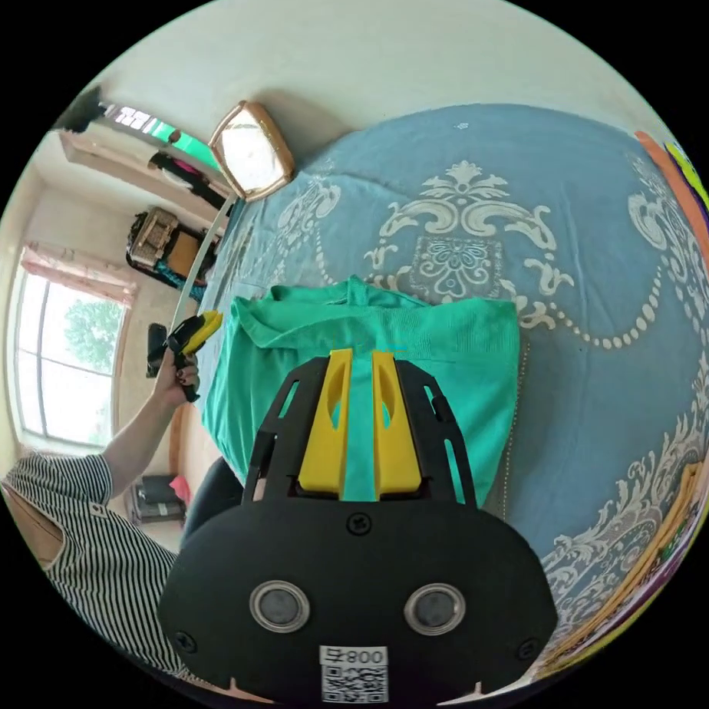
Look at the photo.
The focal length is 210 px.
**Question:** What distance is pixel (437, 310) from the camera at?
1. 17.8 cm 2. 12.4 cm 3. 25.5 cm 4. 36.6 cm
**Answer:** 3. 25.5 cm

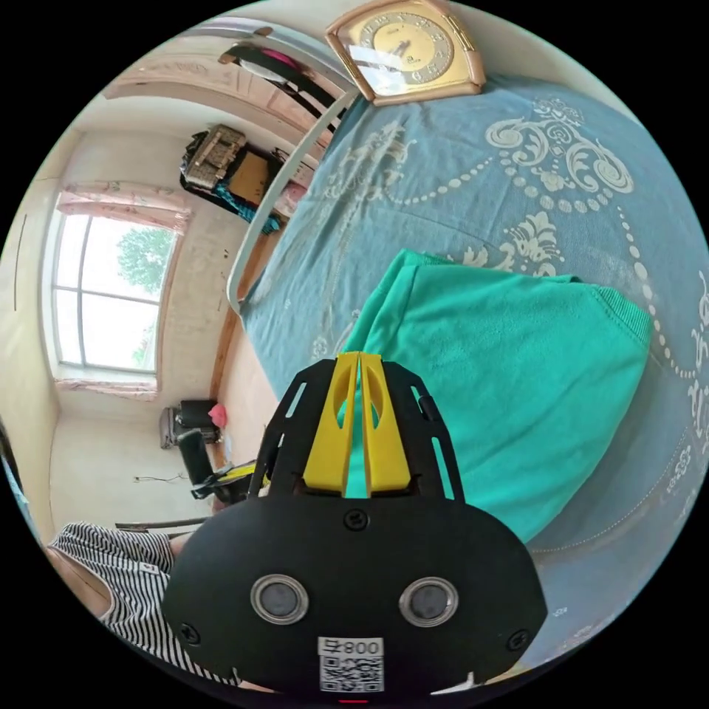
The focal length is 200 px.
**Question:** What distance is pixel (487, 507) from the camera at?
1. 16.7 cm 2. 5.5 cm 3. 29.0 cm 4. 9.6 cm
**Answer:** 1. 16.7 cm

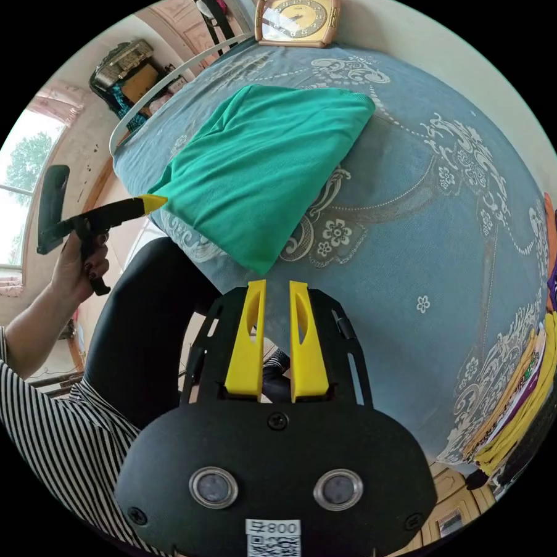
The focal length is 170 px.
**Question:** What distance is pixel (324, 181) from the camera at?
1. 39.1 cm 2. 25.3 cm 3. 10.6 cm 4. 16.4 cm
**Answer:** 2. 25.3 cm

